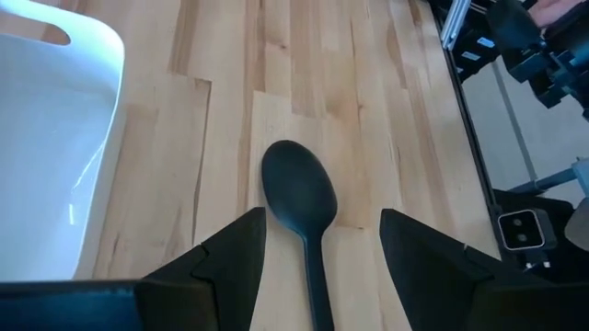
which farther pixel <63, 39> vs the white square dish near <55, 157>	pixel <63, 39>
depth margin pixel <179, 127> over pixel <236, 307>	21 centimeters
the black spoon near <302, 204>/pixel <225, 248> closer to camera	pixel <225, 248>
farther item, pixel <325, 65> vs pixel <416, 41>	pixel <416, 41>
distance from camera to pixel <15, 64>	22 centimeters
3D distance between the white square dish near <55, 157> and the black spoon near <302, 204>	20 centimeters
